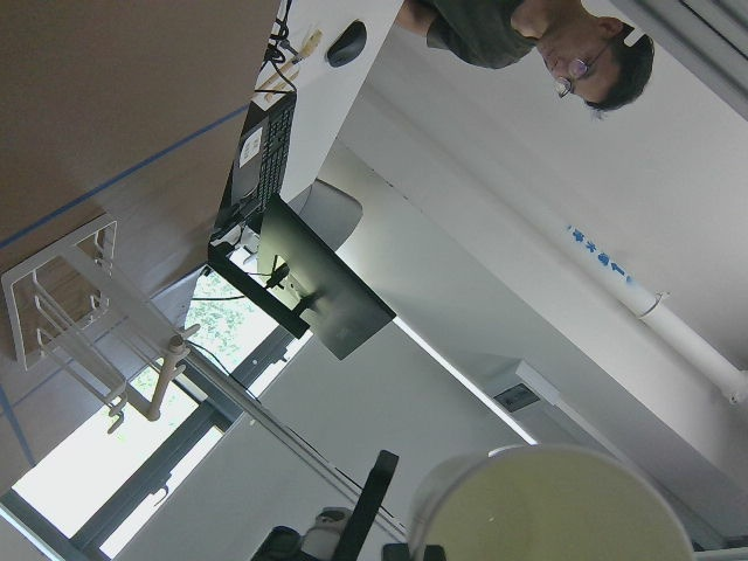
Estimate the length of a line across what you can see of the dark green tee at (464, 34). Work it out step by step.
True size: about 25.4 cm
Edge pixels: (428, 34), (519, 34)
Size in the image = 519 - 428 = 91 px
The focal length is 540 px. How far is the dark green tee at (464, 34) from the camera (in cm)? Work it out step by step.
Depth = focal length * true size / size in the image = 540 * 25.4 / 91 = 150.7 cm
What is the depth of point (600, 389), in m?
2.436
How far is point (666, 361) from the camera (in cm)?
249.8
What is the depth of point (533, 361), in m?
2.563
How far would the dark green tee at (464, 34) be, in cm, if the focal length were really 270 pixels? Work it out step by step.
Depth = focal length * true size / size in the image = 270 * 25.4 / 91 = 75.4 cm
